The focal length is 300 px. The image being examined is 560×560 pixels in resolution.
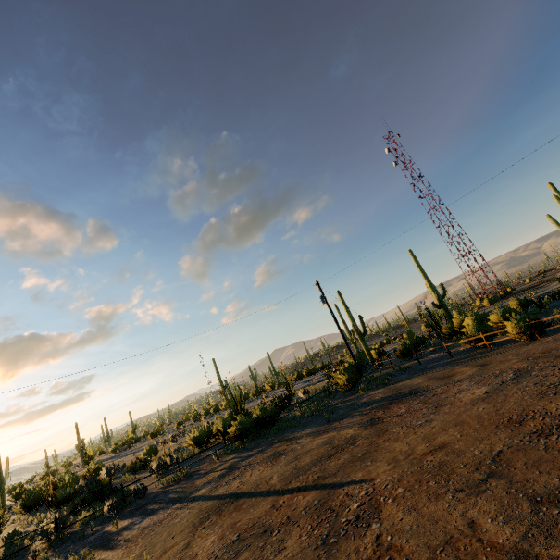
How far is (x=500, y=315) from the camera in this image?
2117 centimetres

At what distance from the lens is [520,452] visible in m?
5.45

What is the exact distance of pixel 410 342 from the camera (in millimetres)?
28990

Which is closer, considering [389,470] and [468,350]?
[389,470]

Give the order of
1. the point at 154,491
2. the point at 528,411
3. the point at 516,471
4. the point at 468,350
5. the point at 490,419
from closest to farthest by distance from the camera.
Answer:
the point at 516,471 < the point at 528,411 < the point at 490,419 < the point at 154,491 < the point at 468,350

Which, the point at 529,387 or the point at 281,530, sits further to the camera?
the point at 529,387

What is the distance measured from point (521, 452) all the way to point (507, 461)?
351 millimetres

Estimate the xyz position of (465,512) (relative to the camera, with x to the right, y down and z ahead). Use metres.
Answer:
(2.81, 3.54, 4.52)

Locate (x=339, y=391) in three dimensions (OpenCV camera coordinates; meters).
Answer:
(4.51, 8.52, 22.61)

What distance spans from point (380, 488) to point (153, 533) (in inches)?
303

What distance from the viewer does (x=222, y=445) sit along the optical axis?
20.4m

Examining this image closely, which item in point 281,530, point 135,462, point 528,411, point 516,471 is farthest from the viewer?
point 135,462

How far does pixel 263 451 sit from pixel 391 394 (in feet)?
22.7

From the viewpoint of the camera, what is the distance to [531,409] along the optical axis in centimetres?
687

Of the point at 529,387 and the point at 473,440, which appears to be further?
the point at 529,387

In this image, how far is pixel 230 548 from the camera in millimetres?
6421

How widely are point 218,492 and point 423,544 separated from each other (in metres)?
8.56

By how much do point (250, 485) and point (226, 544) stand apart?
3623 mm

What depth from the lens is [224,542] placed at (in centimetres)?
672

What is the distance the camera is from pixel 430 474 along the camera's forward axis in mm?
5936

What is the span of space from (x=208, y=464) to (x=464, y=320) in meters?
23.7

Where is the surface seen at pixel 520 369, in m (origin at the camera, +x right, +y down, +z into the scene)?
(8.33, 3.13, 10.32)

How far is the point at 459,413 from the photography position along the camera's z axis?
27.8 ft
